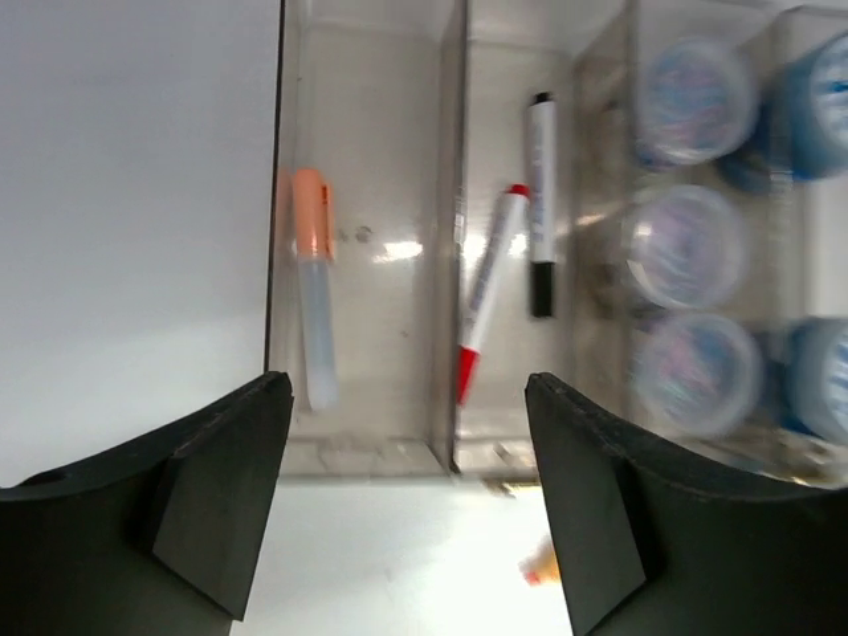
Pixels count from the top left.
> what length is the orange cap at (313, 192)
[inches]
1.7 inches
